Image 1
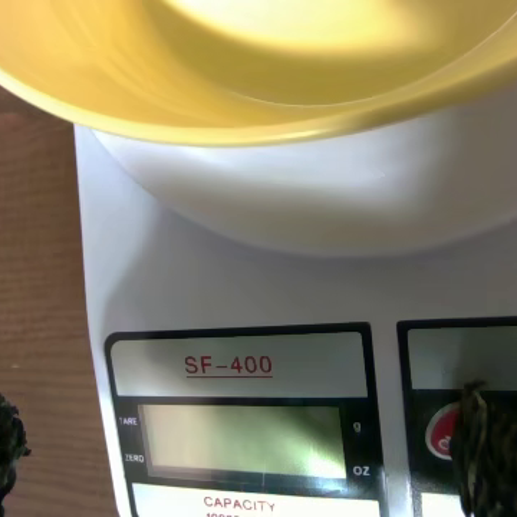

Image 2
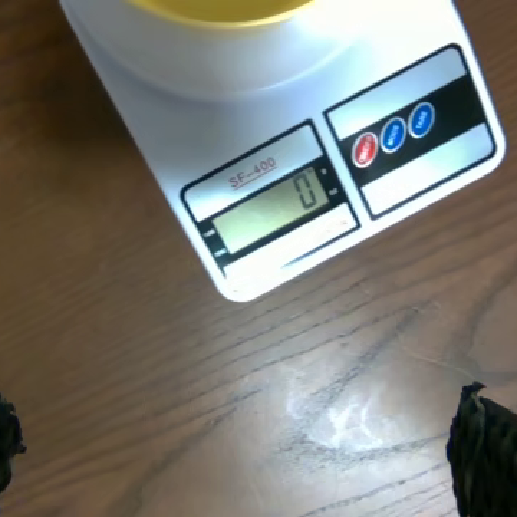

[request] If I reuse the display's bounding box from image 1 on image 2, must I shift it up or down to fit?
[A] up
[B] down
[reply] [A]
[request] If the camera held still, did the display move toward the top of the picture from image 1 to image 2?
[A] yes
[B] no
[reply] [A]
